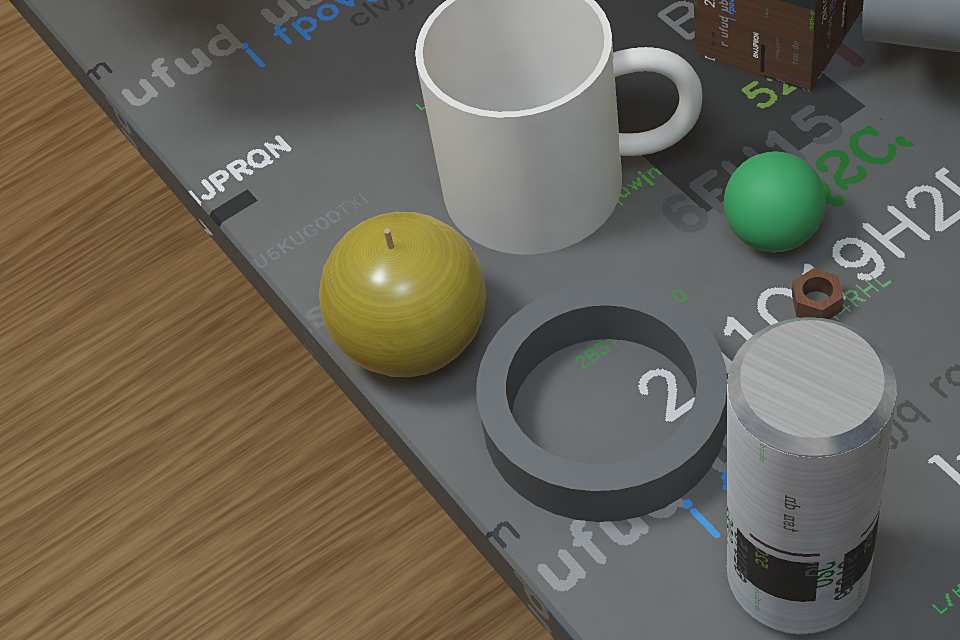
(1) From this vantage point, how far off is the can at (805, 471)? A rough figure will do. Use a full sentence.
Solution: In camera coordinates, the can at (805, 471) has a depth of 544 millimetres.
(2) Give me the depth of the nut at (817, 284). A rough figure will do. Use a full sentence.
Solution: In camera coordinates, the nut at (817, 284) has a depth of 728 millimetres.
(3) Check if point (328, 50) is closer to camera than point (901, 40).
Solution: no
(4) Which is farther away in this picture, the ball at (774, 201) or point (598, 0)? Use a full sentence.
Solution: Measured from the camera, the farther of the ball at (774, 201) and point (598, 0) is point (598, 0).
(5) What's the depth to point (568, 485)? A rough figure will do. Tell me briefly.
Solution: The distance from the camera to point (568, 485) is 662 millimetres.
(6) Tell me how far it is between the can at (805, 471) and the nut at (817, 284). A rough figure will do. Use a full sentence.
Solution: The can at (805, 471) and the nut at (817, 284) are 198 millimetres apart.
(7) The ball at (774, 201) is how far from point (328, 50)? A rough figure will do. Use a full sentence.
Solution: The estimated distance from the ball at (774, 201) to point (328, 50) is 253 millimetres.
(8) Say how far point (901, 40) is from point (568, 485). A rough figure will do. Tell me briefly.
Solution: The distance separating point (901, 40) and point (568, 485) is roughly 239 millimetres.
